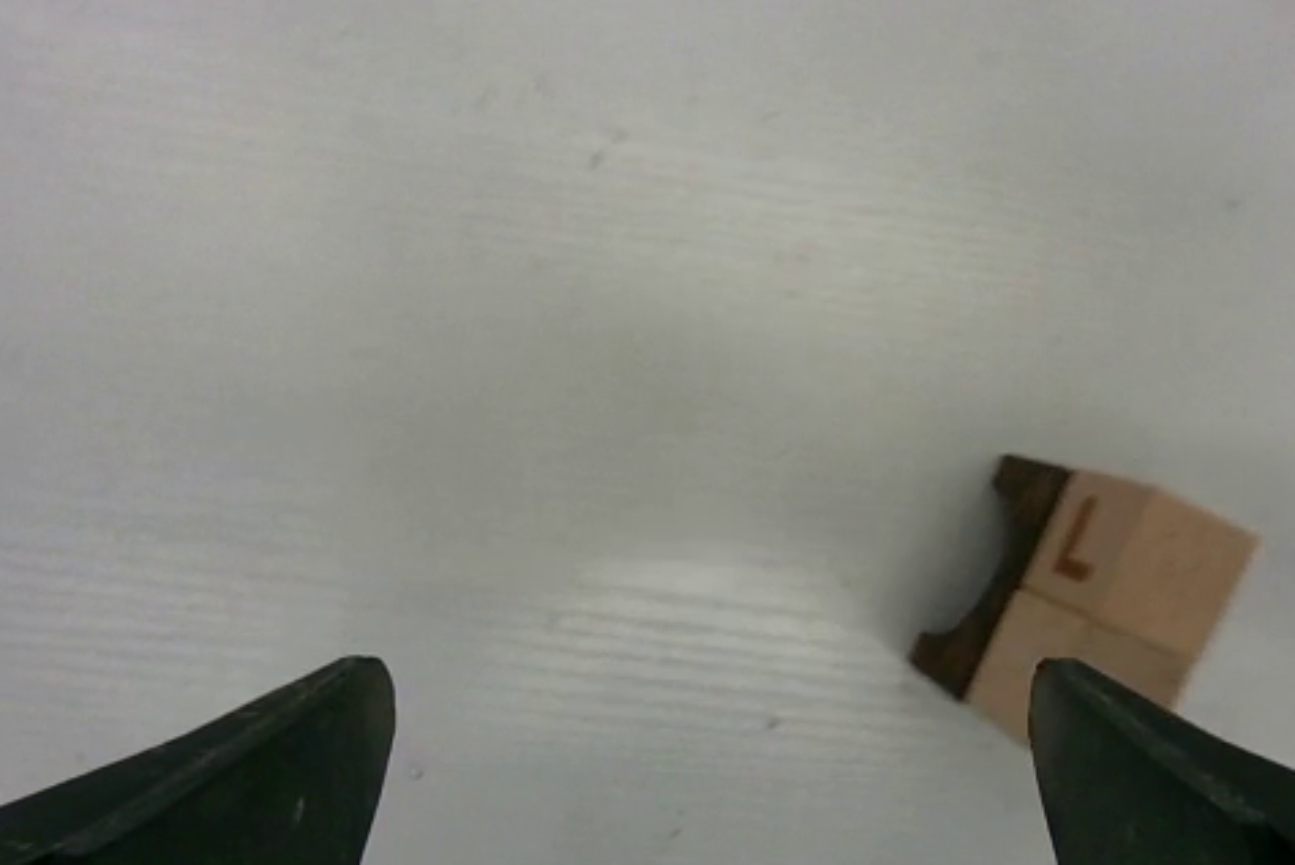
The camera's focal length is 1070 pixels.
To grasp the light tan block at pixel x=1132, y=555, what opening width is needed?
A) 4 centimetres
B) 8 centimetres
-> A
